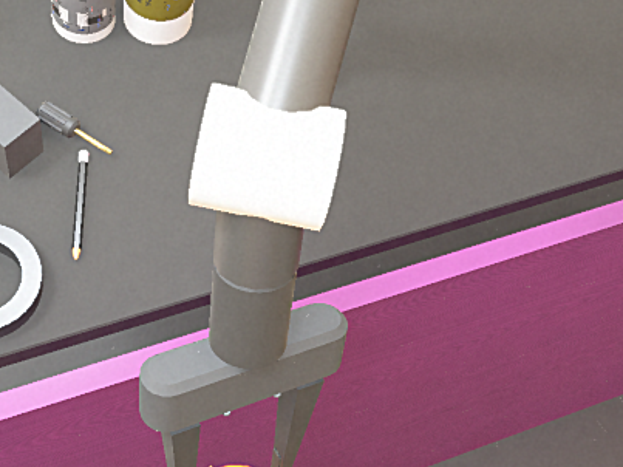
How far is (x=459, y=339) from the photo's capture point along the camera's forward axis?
1.078 meters

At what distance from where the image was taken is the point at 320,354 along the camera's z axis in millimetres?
630

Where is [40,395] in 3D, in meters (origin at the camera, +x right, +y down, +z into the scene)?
(-0.201, 0.120, 0.779)

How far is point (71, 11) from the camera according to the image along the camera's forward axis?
1.086 meters

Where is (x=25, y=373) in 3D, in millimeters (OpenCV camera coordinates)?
(-466, 228, 1705)

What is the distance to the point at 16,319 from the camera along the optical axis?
3.127ft

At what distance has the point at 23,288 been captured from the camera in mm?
967

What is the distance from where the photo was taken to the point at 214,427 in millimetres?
1014

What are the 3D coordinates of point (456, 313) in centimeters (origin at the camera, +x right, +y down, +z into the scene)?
(13.5, 7.4, 98.6)

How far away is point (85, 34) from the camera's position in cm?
112.0

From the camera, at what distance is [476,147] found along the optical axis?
3.778ft

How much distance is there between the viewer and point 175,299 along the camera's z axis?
1013mm
